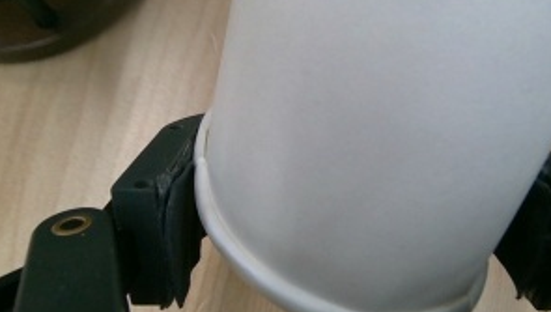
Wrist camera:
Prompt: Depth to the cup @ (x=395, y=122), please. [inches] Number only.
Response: 2.0

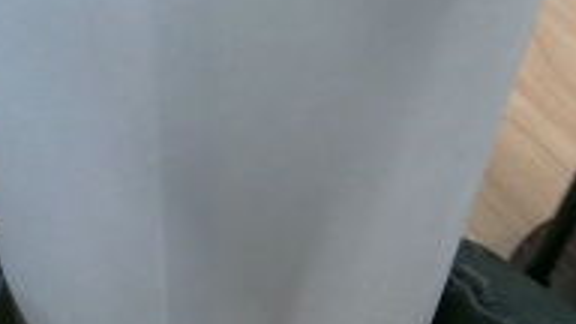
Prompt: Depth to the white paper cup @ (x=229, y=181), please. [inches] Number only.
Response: 2.1

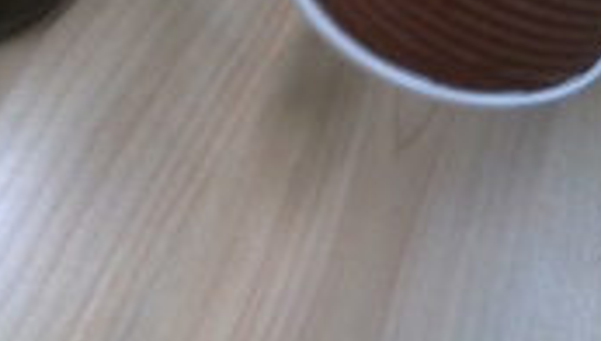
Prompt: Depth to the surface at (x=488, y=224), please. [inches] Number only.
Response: 9.3

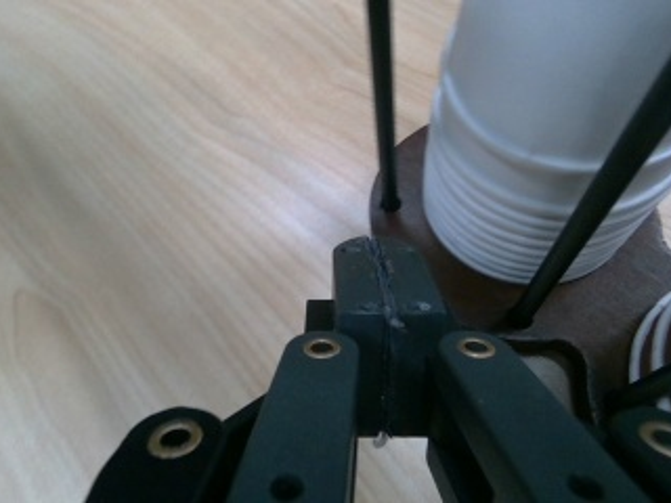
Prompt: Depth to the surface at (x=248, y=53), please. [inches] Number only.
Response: 10.1

